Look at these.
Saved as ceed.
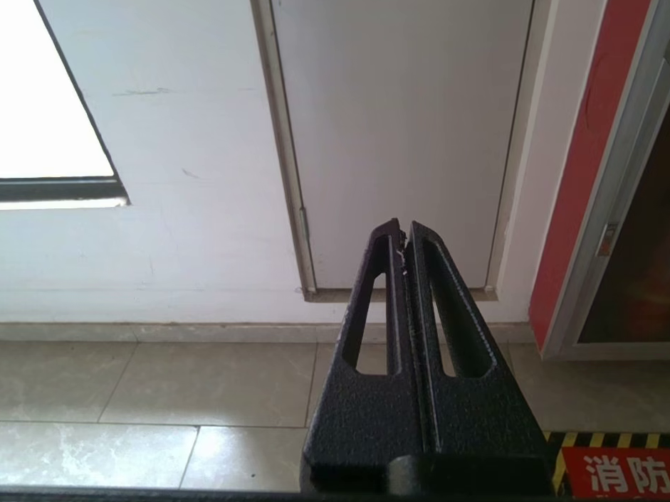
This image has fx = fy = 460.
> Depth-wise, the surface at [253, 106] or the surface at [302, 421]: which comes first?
surface at [253, 106]
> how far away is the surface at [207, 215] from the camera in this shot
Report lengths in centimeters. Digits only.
119.0
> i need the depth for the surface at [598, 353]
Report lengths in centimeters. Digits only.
114.3
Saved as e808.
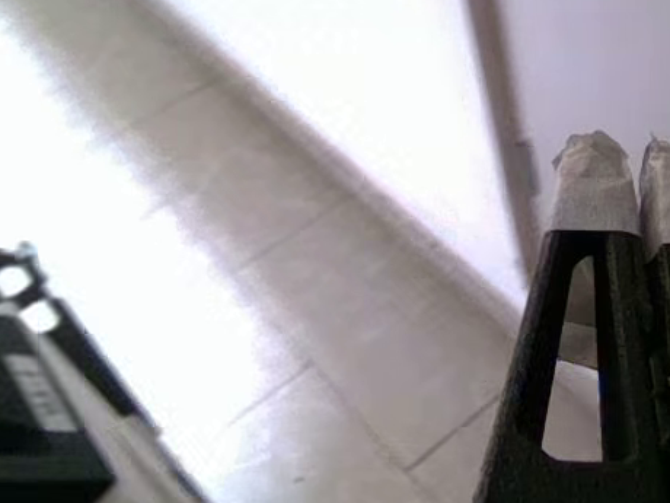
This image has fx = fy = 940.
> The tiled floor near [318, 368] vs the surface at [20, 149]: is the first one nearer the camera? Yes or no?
yes
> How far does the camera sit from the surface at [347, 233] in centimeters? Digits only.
192.7
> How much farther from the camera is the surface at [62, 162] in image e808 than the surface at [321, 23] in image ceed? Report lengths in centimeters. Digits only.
146.4
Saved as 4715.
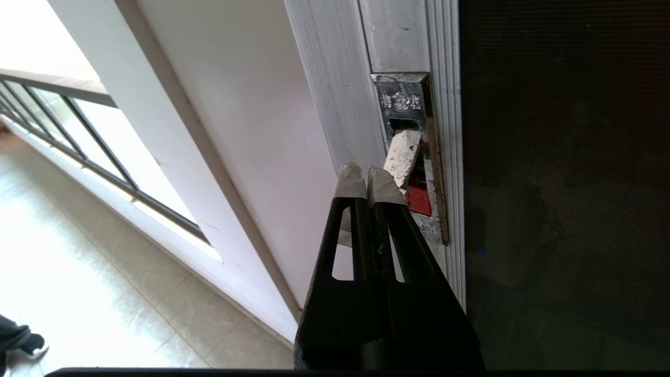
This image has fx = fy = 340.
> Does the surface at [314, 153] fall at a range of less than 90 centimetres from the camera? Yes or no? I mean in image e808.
no
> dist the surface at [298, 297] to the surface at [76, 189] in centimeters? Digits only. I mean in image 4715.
357.9
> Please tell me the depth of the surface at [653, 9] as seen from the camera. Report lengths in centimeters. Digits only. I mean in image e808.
83.7
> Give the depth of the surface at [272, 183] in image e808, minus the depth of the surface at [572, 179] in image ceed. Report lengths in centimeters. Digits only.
114.0
